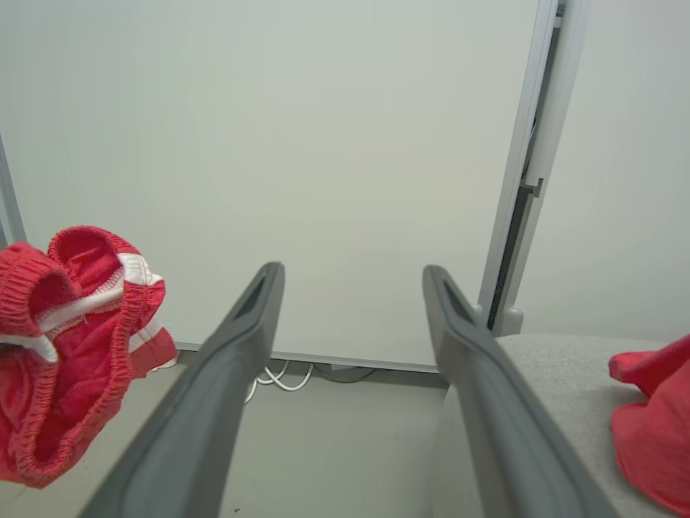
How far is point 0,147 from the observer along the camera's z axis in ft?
2.226

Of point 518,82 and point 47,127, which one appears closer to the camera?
point 518,82

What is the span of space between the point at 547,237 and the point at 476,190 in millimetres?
163

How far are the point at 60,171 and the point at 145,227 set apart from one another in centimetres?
19.1

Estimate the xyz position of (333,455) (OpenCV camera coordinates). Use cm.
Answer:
(-2.1, 36.5, 64.9)

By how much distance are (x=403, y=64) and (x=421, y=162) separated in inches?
6.25

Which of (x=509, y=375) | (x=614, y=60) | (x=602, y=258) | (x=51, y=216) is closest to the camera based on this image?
(x=509, y=375)

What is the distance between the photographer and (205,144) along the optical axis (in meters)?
0.635

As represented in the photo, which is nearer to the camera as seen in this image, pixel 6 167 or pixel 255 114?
pixel 255 114

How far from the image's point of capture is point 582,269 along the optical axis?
649mm

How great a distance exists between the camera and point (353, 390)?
31.52 inches

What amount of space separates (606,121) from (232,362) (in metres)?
0.698

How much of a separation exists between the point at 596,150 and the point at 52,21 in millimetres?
948

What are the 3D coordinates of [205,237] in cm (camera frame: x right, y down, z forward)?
(-27.7, -4.3, 70.5)

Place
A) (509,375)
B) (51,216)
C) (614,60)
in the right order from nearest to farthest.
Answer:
(509,375), (614,60), (51,216)

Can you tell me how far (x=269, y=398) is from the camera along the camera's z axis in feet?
2.522

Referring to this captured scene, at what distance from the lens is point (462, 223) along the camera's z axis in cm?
64.2

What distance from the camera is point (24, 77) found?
62.1 cm

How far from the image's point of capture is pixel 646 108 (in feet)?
1.741

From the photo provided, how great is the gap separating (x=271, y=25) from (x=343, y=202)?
1.004 ft

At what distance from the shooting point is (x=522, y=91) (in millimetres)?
548

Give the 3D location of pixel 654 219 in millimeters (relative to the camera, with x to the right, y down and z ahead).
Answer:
(555, -72, 596)

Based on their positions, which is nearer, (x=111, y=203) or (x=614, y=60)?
(x=614, y=60)
